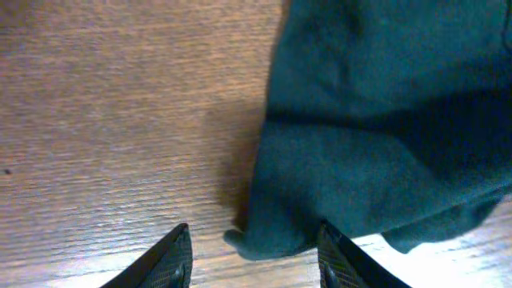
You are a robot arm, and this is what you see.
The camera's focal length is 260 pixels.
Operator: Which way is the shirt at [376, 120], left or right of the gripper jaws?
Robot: right
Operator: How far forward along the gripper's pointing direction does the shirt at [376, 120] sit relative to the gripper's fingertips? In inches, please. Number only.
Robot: 1.2
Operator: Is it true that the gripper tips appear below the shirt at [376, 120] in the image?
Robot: yes
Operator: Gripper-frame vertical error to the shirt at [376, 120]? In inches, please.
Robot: 1.3 up
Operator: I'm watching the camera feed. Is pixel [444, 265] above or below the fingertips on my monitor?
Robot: below
